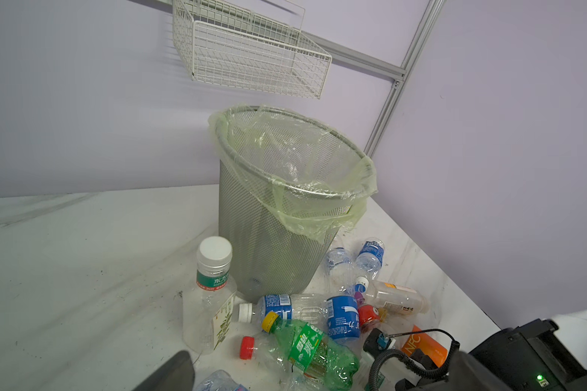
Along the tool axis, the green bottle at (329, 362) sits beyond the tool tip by 18.7 cm.
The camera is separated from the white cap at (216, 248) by 31.6 cm.
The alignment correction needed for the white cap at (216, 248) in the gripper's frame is 13.0 cm left and 8.1 cm down.
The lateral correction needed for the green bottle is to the right.
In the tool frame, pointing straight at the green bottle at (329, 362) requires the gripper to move down.
